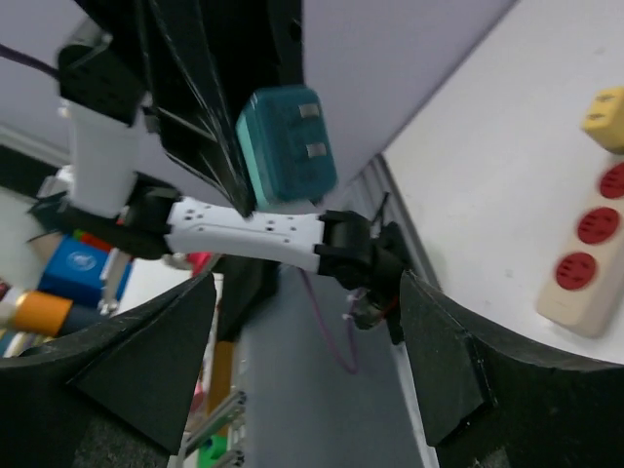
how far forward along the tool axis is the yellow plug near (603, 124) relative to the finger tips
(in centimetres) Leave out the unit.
20.0
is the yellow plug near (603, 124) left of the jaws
Nope
